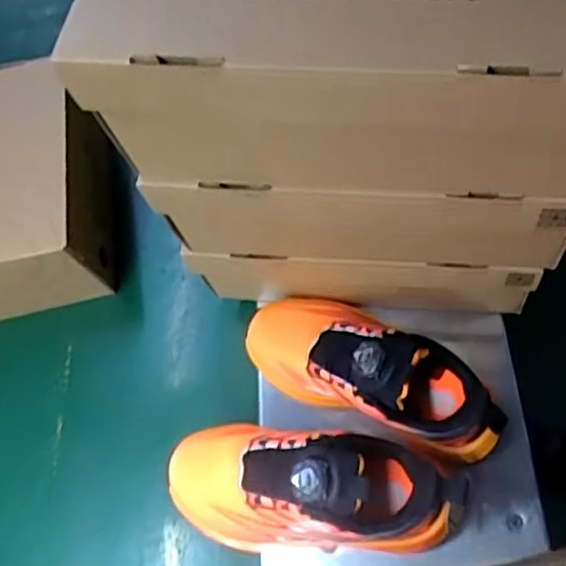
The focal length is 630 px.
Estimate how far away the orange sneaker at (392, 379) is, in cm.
53.4
